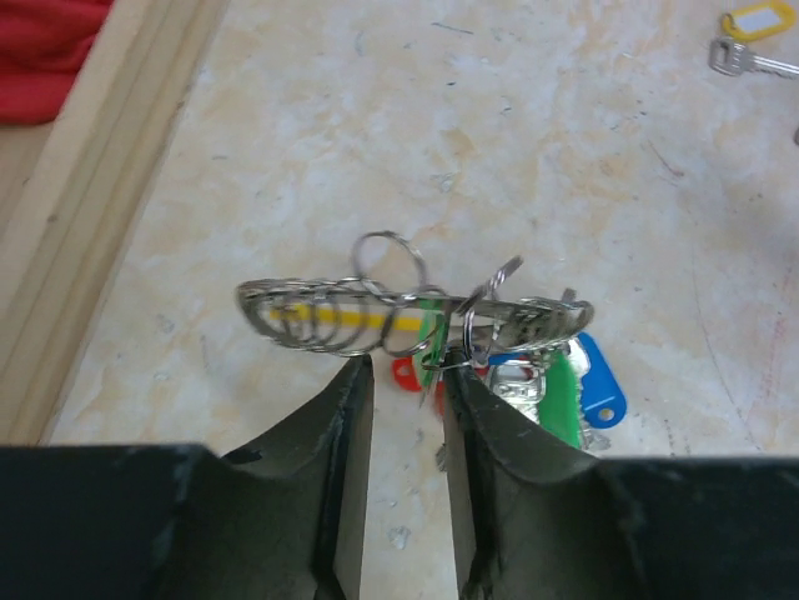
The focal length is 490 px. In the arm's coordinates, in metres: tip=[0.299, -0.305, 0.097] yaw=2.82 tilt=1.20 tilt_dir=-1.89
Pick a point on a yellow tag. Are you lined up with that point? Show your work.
Yellow tag: at (750, 24)
Spot straight below the gripper: (411, 398)
Error right in the image ≈ 0.201 m
Error up in the image ≈ 0.218 m
Image right, in the arm's axes = (cos(yaw), sin(yaw)) = (cos(2.82), sin(2.82)) = (-0.949, 0.316)
Image up, in the arm's axes = (-sin(yaw), cos(yaw)) = (-0.316, -0.949)
Move = error right * image right + error up * image up = 0.201 * (-0.949, 0.316) + 0.218 * (-0.316, -0.949) = (-0.260, -0.143) m
Target = tip + move = (0.299, -0.305) + (-0.260, -0.143) = (0.039, -0.448) m
Distance to move = sqrt((-0.260)^2 + (-0.143)^2) = 0.297 m
Lined up (within 0.02 m)? 0.297 >= 0.02, so no
